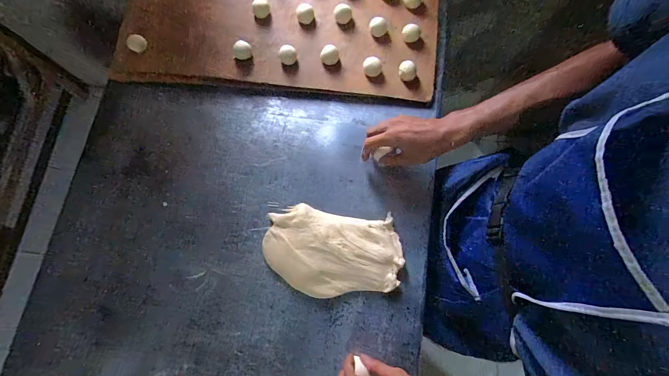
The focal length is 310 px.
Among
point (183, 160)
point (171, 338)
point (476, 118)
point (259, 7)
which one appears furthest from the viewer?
point (259, 7)

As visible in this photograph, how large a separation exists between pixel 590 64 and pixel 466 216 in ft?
0.800

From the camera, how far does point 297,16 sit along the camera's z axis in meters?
0.610

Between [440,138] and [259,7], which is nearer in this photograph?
[440,138]

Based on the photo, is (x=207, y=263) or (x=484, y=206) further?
(x=207, y=263)

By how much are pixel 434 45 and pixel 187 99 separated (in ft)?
1.615

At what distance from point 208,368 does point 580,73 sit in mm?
664

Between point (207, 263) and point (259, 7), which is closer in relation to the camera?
point (207, 263)

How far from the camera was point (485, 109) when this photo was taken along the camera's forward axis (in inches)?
17.35

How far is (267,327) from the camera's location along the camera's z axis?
1.607 feet

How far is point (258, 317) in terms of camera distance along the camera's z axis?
19.43 inches

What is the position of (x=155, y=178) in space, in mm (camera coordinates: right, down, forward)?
(-316, -17, 543)

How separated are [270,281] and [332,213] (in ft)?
0.507

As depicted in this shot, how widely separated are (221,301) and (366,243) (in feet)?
0.832

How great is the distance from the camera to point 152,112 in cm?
57.8

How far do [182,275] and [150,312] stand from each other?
0.073 metres

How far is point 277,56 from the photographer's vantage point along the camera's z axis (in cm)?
59.6

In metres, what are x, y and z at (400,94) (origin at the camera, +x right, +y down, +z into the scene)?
(0.125, -0.178, 0.582)

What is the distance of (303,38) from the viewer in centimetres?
60.3

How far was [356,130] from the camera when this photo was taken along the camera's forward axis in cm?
57.1

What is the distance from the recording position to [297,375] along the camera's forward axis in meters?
0.475

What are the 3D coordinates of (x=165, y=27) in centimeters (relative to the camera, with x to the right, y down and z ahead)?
(-33.4, -31.7, 60.8)

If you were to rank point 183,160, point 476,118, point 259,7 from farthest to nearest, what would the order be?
1. point 259,7
2. point 183,160
3. point 476,118
